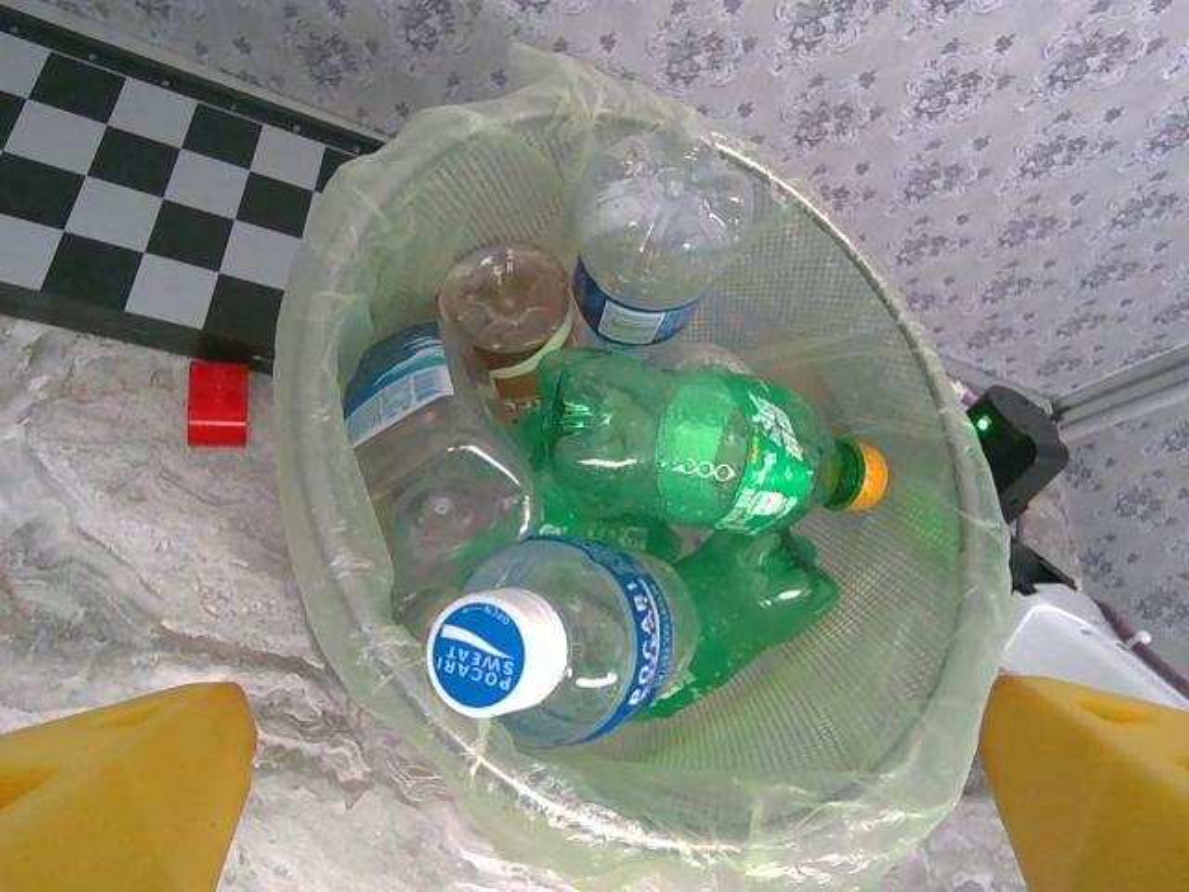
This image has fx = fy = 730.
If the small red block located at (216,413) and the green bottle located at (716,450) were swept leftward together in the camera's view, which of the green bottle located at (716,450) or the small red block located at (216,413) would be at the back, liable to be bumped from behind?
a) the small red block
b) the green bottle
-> b)
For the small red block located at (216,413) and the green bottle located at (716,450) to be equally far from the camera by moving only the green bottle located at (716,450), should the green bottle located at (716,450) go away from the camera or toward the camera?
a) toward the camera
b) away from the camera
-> b)
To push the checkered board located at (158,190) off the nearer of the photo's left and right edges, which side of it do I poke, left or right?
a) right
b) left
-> a)
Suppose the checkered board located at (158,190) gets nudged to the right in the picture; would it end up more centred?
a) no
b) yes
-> b)
